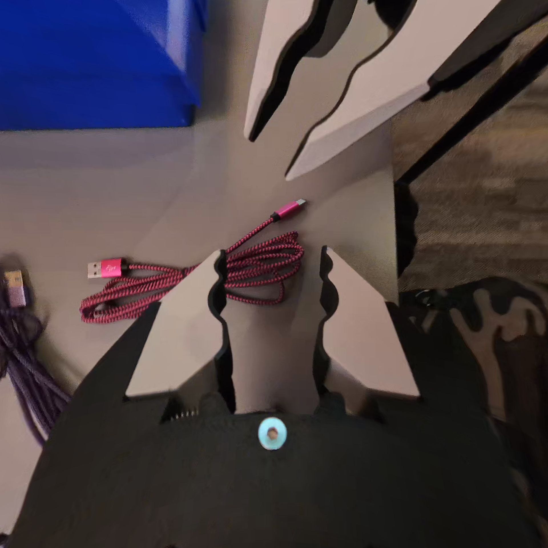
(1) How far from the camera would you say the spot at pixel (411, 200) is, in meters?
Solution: Somewhere near 0.396 meters.
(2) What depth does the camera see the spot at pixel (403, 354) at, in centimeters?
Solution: About 7.0 centimeters from the camera.
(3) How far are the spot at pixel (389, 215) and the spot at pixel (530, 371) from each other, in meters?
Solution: Close to 0.186 meters.
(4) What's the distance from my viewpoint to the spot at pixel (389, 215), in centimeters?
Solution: 17.7 centimeters.
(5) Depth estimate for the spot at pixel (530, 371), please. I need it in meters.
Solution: The camera is 0.197 meters from the spot at pixel (530, 371).
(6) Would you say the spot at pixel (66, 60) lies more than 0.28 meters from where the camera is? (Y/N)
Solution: N
